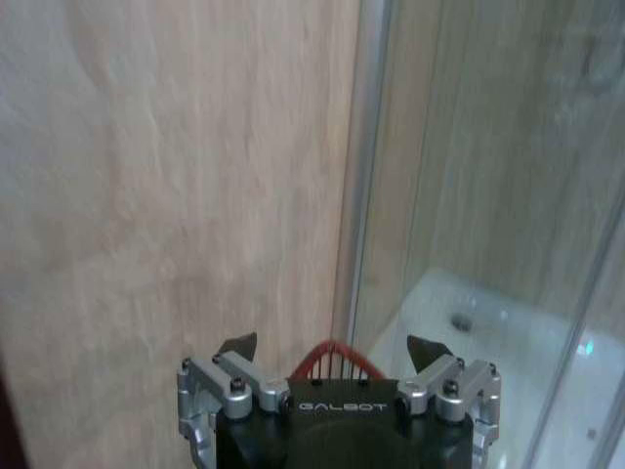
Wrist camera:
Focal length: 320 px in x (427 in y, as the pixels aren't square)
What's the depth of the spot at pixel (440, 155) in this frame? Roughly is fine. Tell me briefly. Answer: I'd say 0.51 m.
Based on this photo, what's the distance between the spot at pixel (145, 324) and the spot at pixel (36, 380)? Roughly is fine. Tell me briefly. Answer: 0.09 m
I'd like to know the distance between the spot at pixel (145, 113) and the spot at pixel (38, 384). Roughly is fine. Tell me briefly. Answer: Somewhere around 0.19 m.
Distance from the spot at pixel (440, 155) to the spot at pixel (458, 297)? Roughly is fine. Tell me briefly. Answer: Straight line: 0.18 m.
